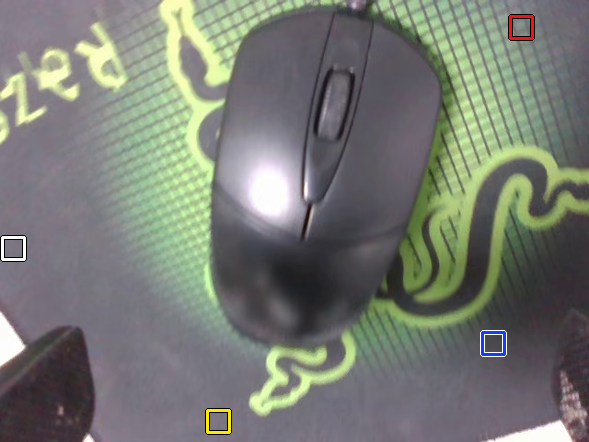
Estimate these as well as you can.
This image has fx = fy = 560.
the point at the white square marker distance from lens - 8 inches
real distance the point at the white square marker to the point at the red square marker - 7 inches
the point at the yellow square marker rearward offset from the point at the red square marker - 3 inches
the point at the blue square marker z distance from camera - 8 inches
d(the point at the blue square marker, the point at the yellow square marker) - 4 inches
